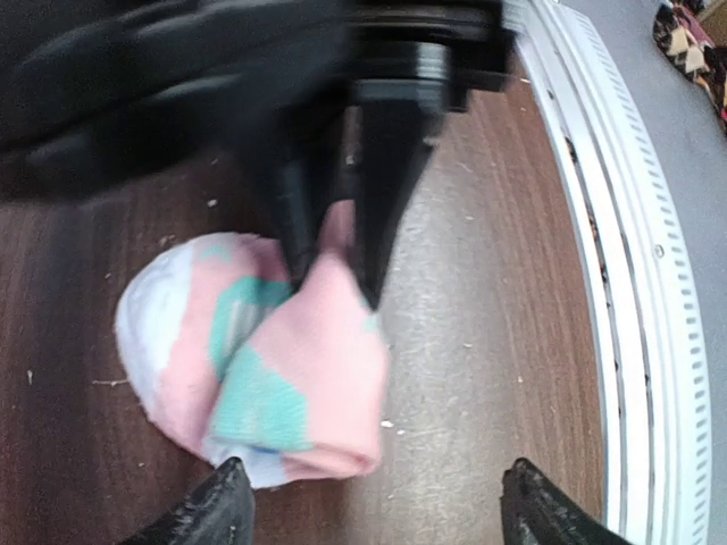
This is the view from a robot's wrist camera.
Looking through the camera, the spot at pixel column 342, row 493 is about 141 millimeters away.
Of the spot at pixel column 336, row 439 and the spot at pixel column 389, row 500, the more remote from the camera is the spot at pixel column 389, row 500.
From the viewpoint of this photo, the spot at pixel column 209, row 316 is 128 millimeters away.
